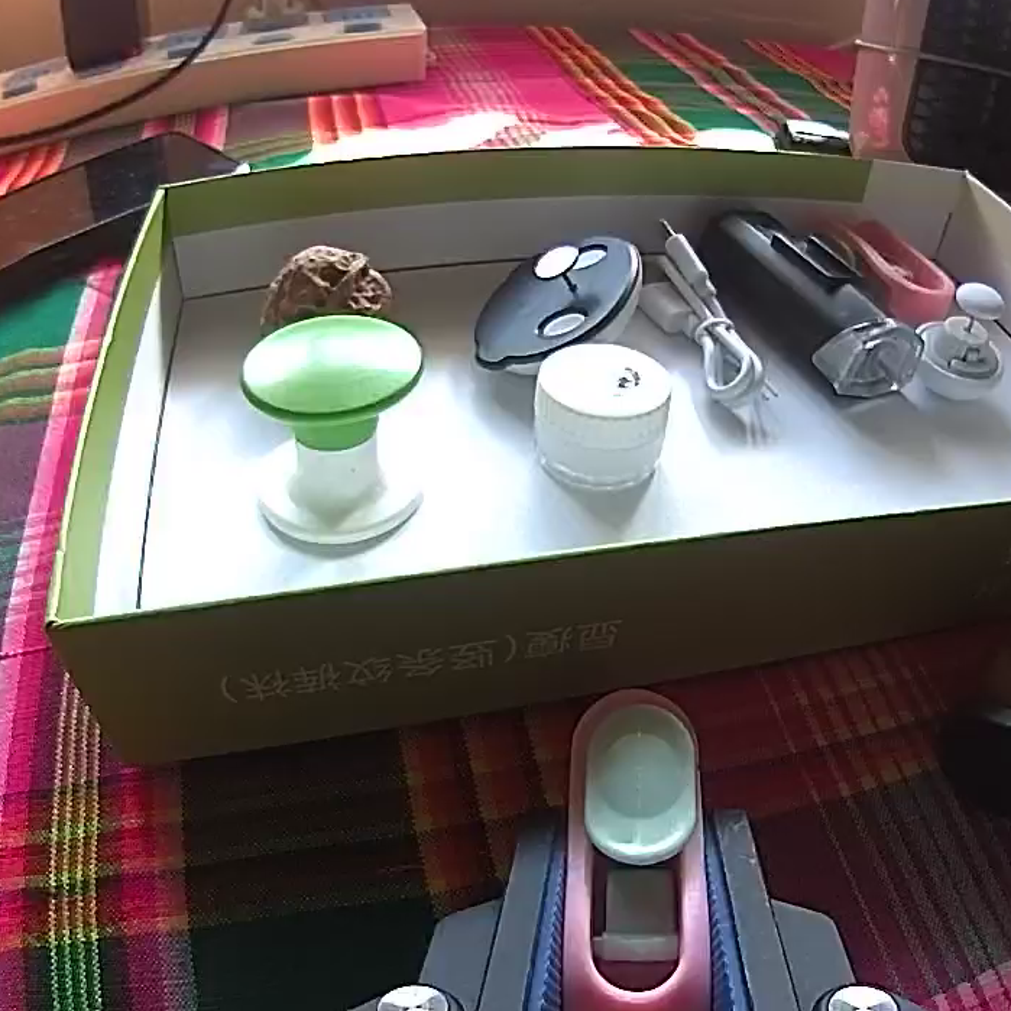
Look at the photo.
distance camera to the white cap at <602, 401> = 16.6 centimeters
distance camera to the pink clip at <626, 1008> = 9.9 centimeters
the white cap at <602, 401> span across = 2.5 centimeters
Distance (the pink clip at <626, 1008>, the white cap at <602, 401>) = 11.0 centimeters
